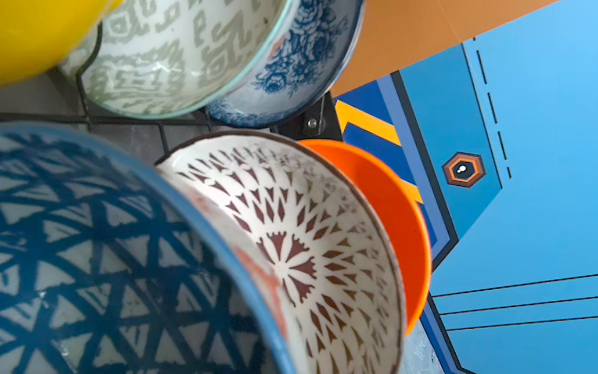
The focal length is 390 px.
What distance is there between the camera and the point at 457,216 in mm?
509

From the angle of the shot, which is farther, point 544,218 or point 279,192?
point 544,218

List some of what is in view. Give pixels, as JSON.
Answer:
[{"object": "blue triangle bowl", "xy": [78, 302]}]

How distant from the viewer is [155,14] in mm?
178

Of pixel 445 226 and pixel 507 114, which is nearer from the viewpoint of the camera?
pixel 507 114

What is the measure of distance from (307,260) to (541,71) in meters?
0.37

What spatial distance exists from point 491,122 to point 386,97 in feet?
0.38

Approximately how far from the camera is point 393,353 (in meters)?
0.12

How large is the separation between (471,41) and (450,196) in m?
0.17

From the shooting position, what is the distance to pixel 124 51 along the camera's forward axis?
0.17 m

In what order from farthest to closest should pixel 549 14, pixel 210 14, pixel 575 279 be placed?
pixel 575 279
pixel 549 14
pixel 210 14

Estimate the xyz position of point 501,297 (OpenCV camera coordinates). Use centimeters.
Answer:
(28.5, 14.8, 55.8)

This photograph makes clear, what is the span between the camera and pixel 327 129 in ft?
0.84

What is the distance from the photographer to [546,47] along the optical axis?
388 mm

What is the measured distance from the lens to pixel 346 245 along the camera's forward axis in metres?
0.14

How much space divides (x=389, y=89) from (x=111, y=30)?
0.33 meters

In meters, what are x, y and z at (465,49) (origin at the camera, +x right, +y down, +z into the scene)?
(0.167, -0.128, 0.407)

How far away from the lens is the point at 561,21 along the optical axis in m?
0.37
